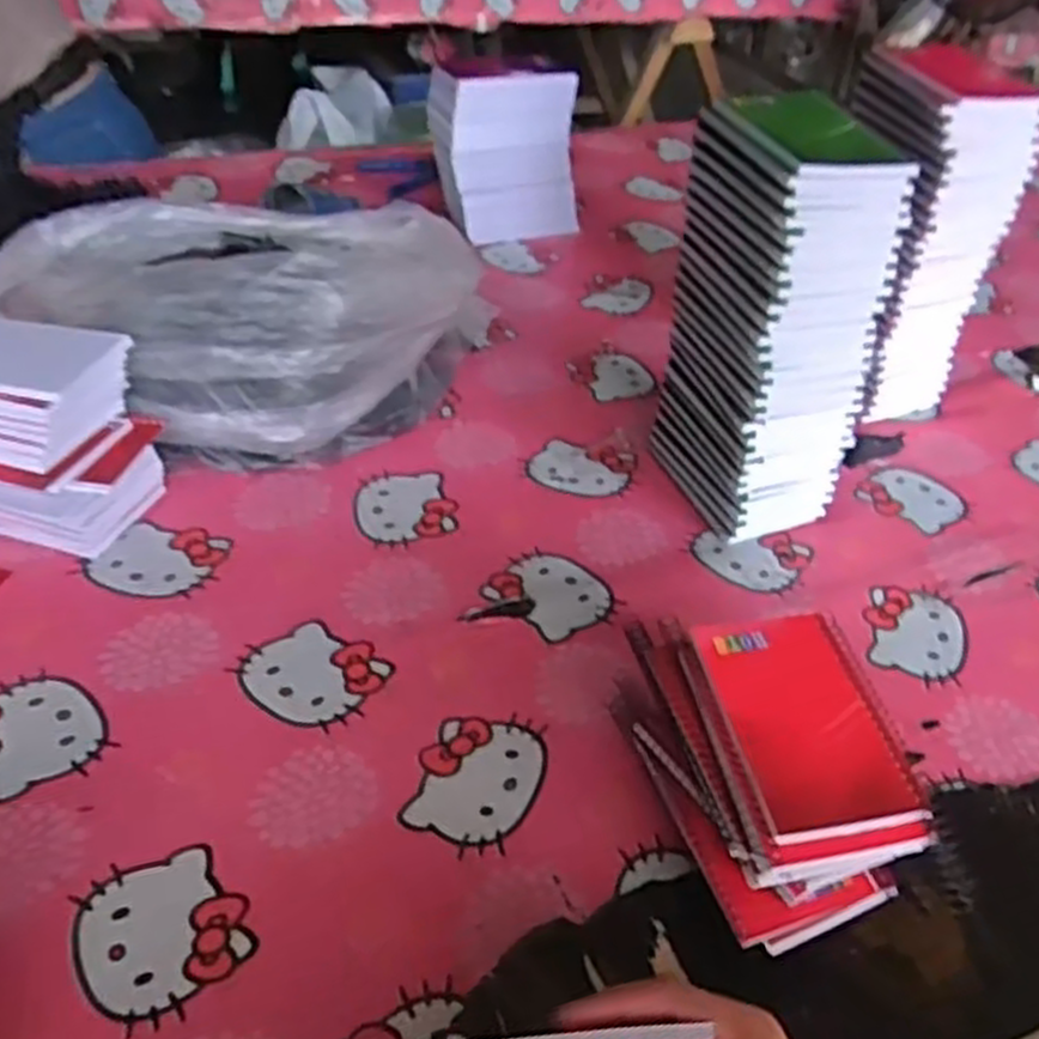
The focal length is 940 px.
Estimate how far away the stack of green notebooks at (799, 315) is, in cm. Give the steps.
Edge pixels: (808, 92), (744, 541)
Real span ≈ 32.0 cm
Span in pixels = √((808 - 744)² + (541 - 92)²) = 454 px
Depth = focal length · real span / span in pixels = 940 · 32.0 / 454 = 66.3 cm
